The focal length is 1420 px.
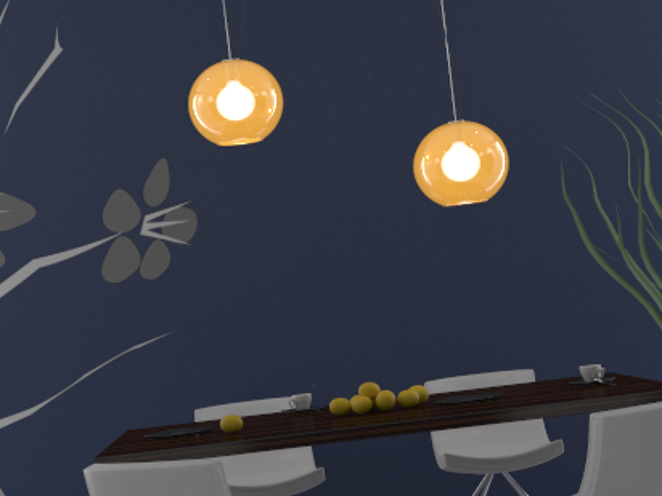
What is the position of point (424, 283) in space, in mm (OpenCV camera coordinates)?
(455, 174, 6944)

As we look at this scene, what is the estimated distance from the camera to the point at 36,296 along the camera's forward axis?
22.5 feet

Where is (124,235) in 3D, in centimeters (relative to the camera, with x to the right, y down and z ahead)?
(-100, -6, 689)

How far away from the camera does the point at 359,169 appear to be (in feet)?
22.8

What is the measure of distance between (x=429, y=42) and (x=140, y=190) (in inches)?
62.0

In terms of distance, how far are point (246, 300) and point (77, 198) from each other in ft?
3.14

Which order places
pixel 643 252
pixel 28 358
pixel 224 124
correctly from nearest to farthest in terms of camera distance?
1. pixel 643 252
2. pixel 224 124
3. pixel 28 358

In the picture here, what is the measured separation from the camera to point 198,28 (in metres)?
6.95

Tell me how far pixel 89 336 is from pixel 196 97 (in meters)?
1.97

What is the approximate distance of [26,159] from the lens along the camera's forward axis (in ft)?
22.6

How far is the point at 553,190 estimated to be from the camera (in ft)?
22.9

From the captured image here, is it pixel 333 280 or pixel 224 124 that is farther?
pixel 333 280

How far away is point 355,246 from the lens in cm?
694

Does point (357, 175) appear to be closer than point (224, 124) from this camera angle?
No

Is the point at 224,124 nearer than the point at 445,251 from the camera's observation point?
Yes

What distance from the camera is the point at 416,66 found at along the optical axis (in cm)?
699

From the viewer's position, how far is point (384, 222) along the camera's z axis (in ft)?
22.8

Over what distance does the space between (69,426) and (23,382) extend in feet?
1.01

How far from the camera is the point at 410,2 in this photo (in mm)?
6999

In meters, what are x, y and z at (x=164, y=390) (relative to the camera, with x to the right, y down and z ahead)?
(-0.81, 0.69, 6.87)

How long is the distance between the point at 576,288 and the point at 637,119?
2.85 feet

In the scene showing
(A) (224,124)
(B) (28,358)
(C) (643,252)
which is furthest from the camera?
(B) (28,358)

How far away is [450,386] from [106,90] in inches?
86.0
